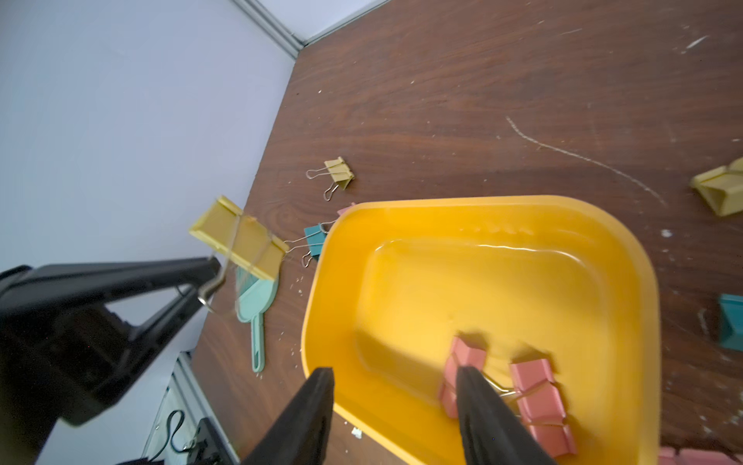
Query: sideways offset the pink clip at (462, 358) vs gripper
I need it in centimetres. Leave out the unit. Count right as positive.
Result: +6.4
Query: Which way, and how far, should the hand shift sideways to be centered on the box at (482, 281) (centimetres)? Leave out the unit. Use signs: + is right.
Result: +8.7
Query: Check the distance from my fingertips to the teal dustpan at (257, 298). I need it in centimetres. Leave out the unit.
Result: 40.9
Query: Range to the pink clip at (462, 358) (centimetres)? Leave out the unit.
Result: 20.8
